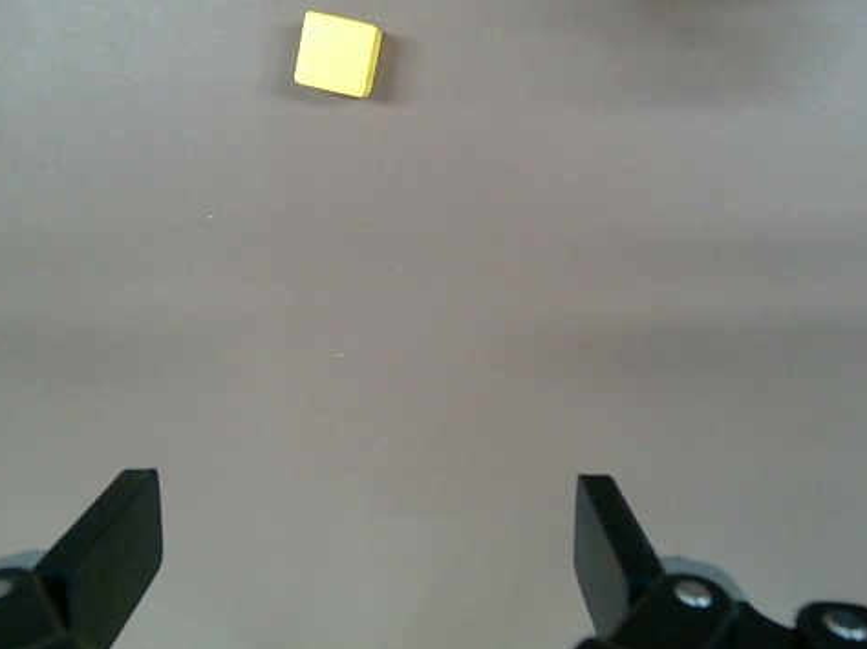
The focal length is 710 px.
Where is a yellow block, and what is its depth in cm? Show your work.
Pixel: (337, 48)
Endpoints: (300, 47), (376, 62)
Apparent span = √((376 − 300)² + (62 − 47)²) = 77 px
True span ≈ 5.3 cm
Distance = focal length × true span ÷ apparent span = 710 × 5.3 ÷ 77 = 48.9 cm
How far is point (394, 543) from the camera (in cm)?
62.0
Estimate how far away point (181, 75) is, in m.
0.54
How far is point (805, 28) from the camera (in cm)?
52.0
